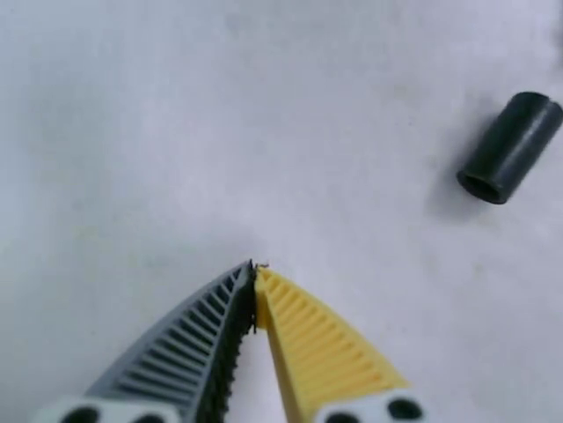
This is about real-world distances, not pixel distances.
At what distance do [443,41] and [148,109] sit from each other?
0.368ft

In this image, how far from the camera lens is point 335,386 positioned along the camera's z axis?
82 mm

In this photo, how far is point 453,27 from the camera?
145mm

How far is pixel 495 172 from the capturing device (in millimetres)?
125

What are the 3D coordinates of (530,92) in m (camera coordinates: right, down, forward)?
(0.079, -0.038, 0.128)

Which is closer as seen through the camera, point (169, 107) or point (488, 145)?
point (488, 145)

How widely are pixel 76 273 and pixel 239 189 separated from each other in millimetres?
66

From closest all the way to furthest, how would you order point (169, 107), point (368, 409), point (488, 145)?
point (368, 409) < point (488, 145) < point (169, 107)

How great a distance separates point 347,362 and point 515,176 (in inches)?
3.25

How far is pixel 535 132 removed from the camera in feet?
0.411

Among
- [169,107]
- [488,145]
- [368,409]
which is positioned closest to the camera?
[368,409]

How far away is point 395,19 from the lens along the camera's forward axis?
5.81 inches

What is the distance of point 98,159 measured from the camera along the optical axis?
0.150 m

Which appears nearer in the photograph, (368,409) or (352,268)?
(368,409)

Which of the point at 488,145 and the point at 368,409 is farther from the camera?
the point at 488,145

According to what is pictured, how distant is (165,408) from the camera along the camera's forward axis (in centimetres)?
7.3

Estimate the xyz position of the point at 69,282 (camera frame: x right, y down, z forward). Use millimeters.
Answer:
(-78, 25, 145)

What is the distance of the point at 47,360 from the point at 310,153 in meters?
0.120

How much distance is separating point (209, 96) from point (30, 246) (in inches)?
3.41

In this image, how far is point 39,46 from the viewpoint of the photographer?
159mm

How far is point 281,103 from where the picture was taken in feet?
0.483

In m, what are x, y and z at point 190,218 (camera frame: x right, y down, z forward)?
(-0.034, 0.003, 0.144)
